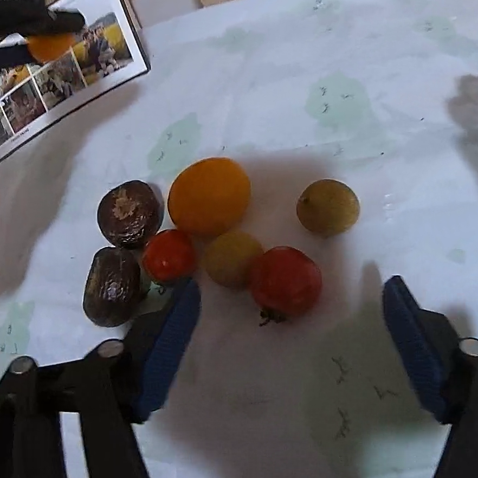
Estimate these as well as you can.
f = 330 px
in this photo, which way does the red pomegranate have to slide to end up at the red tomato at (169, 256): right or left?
left
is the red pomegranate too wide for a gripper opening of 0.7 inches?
yes
